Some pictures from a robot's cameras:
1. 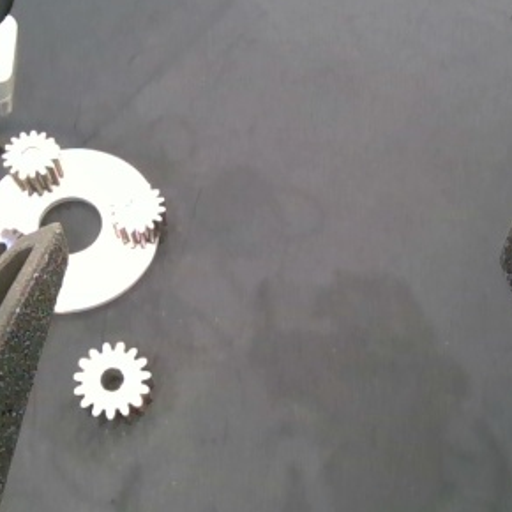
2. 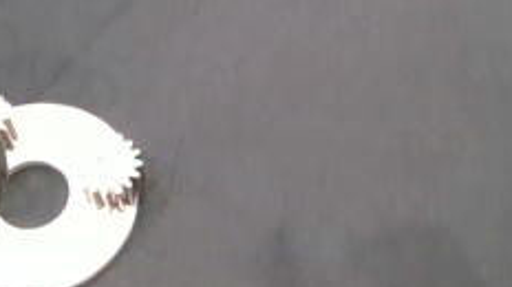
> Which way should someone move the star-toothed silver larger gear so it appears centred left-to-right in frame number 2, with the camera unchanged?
Right
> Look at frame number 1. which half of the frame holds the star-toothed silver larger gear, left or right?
Left
